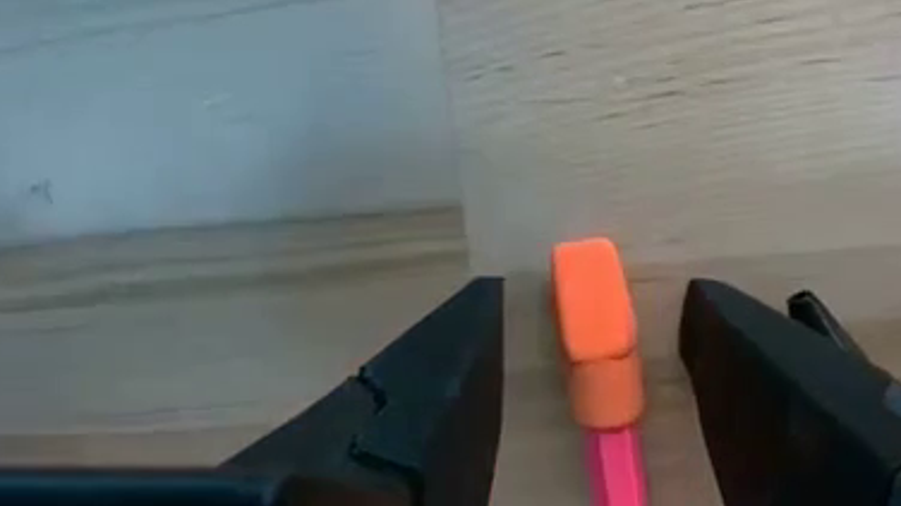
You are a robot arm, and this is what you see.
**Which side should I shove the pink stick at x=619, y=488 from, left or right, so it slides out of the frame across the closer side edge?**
left

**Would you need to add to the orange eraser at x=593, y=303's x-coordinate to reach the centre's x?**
no

